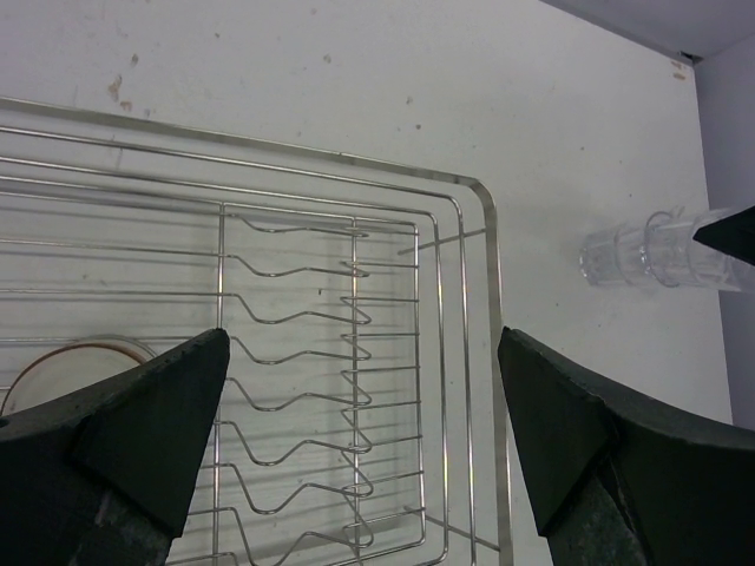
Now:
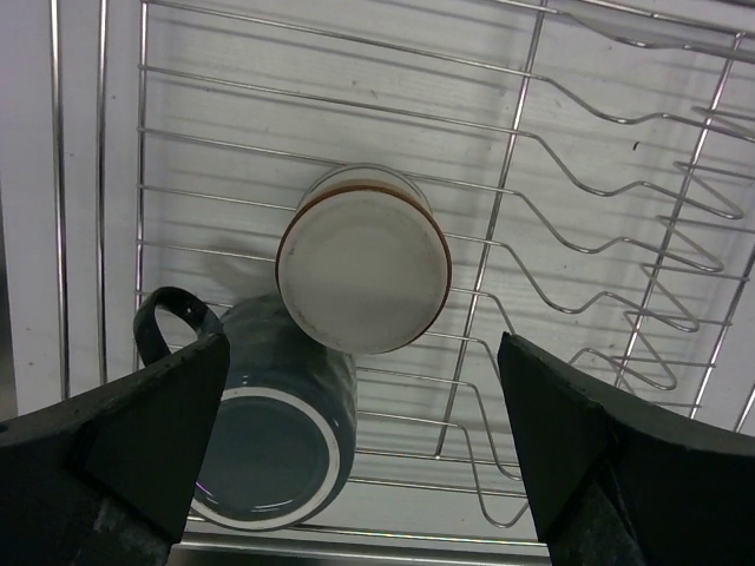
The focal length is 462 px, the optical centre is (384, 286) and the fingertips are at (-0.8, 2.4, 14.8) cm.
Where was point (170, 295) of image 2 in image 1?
out of view
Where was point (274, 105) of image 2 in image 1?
[7, 302]
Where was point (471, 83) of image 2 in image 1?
[187, 265]
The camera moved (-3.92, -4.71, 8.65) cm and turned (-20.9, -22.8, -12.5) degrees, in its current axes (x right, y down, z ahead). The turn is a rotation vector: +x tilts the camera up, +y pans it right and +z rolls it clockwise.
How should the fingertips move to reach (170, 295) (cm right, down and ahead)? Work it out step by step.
In image 1: out of view, so can't triangulate
Depth ≈ 23.6 cm
Right of the camera ≈ -11.1 cm
Down from the camera ≈ 0.5 cm
From the fingertips = (right, down, depth) − fingertips = (-11.1, 0.5, 23.6) − (-0.8, 2.4, 14.8) = (-10.3, -1.9, 8.8) cm
Would closing now pinch that exact spot? no
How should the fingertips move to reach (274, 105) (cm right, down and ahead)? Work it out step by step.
In image 1: (7, 302)
Lens distortion: small, but the point shifts too little to triangulate reliably
Depth ≈ 25.9 cm
Right of the camera = (x − centre x) × depth ÷ focal length = (274 − 384) × 25.9 ÷ 462 = -6.2 cm
Down from the camera = (y − centre y) × depth ÷ focal length = (105 − 286) × 25.9 ÷ 462 = -10.1 cm
From the fingertips = (right, down, depth) − fingertips = (-6.2, -10.1, 25.9) − (-0.8, 2.4, 14.8) = (-5.4, -12.5, 11.1) cm
Would closing now pinch that exact spot? no
